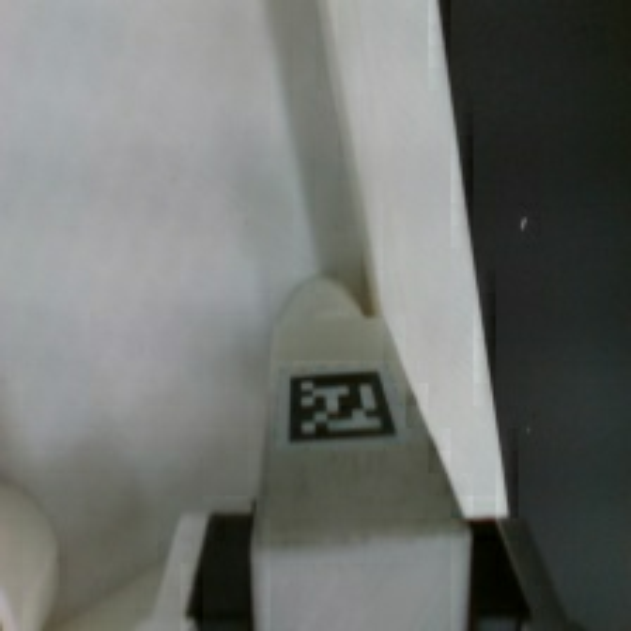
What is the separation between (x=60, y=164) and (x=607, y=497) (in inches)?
8.06

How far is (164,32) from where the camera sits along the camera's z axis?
0.135m

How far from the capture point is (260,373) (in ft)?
0.499

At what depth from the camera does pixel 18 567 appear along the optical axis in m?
0.134

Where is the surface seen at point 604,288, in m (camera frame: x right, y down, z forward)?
(0.102, -0.004, 0.161)

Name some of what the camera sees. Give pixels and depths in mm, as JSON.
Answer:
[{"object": "black table", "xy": [550, 283], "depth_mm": 159}, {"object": "leg", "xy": [418, 246], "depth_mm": 123}]

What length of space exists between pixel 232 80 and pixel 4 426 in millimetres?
99

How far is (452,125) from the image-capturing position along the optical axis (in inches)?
4.69

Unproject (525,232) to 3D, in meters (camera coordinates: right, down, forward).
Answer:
(0.071, -0.015, 0.155)

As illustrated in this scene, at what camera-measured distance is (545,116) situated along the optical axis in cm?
15.0

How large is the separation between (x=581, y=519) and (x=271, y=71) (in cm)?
14.9

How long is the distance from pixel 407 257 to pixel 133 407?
0.094 meters

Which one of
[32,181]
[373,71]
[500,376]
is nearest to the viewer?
[373,71]

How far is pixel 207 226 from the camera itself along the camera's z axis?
144 millimetres

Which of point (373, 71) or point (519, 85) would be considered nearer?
point (373, 71)

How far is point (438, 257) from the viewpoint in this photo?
124 millimetres

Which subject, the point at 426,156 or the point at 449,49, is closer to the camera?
the point at 426,156

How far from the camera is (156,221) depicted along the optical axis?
0.142 m
